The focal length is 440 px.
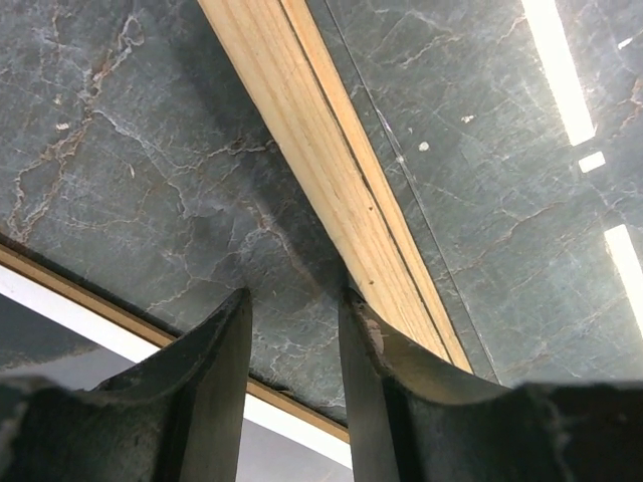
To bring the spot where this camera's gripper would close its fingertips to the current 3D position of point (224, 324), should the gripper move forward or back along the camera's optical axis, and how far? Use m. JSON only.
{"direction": "back", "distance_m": 0.044}

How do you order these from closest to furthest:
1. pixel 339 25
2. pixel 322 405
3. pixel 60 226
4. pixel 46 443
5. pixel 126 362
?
1. pixel 46 443
2. pixel 339 25
3. pixel 60 226
4. pixel 126 362
5. pixel 322 405

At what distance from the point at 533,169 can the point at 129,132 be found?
0.117 metres

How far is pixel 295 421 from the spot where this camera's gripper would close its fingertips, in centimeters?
6.0

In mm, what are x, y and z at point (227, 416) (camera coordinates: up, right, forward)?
(-38, -21, 93)

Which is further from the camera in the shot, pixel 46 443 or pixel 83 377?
pixel 83 377

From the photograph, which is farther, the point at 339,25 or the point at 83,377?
the point at 83,377

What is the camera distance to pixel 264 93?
0.116 meters

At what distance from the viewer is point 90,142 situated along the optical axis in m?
0.120

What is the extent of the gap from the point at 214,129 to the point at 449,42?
0.216 ft

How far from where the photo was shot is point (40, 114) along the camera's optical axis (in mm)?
116

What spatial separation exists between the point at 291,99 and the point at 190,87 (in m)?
0.027

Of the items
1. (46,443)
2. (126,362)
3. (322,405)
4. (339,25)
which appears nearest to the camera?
(46,443)

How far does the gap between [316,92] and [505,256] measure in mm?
82

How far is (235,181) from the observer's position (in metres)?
0.128

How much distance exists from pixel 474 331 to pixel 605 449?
0.135m

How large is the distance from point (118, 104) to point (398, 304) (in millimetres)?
108

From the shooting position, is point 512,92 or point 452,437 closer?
point 452,437

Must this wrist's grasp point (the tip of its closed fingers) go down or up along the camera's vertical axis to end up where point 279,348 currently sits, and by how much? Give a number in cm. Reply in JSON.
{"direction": "down", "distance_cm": 2.1}

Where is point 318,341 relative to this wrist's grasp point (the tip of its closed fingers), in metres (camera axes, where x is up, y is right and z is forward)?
(-0.018, 0.009, 0.012)

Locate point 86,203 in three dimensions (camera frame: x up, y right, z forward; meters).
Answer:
(0.012, -0.072, 0.129)

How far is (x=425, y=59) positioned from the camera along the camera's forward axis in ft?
0.373

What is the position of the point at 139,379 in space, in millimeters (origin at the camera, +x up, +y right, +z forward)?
(-24, -31, 73)

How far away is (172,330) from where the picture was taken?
15.6 cm

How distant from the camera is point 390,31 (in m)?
0.110

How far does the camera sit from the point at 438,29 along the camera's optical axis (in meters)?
0.110

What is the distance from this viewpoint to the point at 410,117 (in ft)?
0.397
